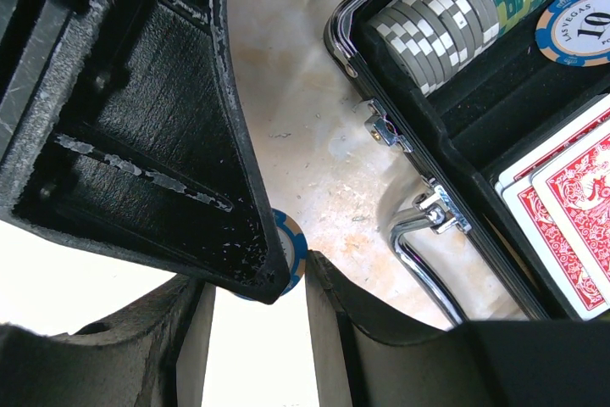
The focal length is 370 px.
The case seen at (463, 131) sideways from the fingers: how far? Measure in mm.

Looks like 98 mm right.

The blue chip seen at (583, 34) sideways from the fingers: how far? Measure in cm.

13.5 cm right to line up with the blue chip seen at (583, 34).

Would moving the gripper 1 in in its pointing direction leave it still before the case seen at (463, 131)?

Yes

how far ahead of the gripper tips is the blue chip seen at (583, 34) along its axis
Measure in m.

0.073 m from the fingertips.

